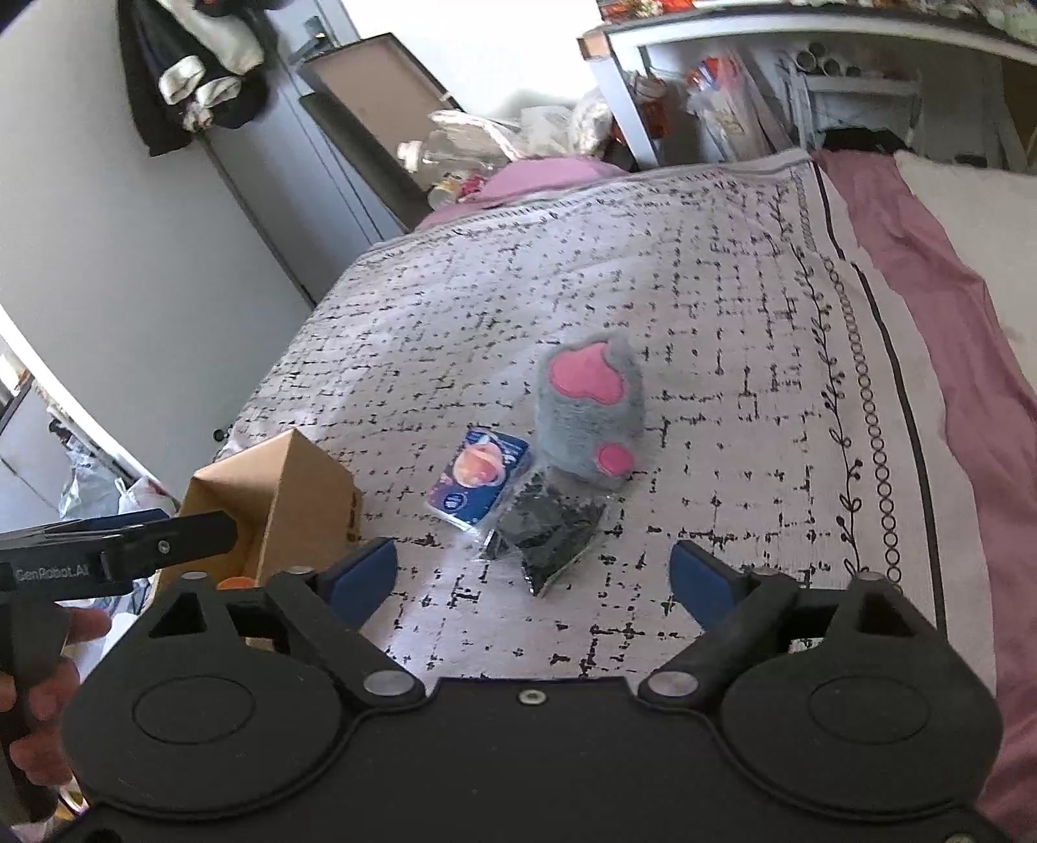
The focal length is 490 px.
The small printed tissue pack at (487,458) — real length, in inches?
2.9 inches

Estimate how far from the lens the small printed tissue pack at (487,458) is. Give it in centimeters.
33.9 centimeters

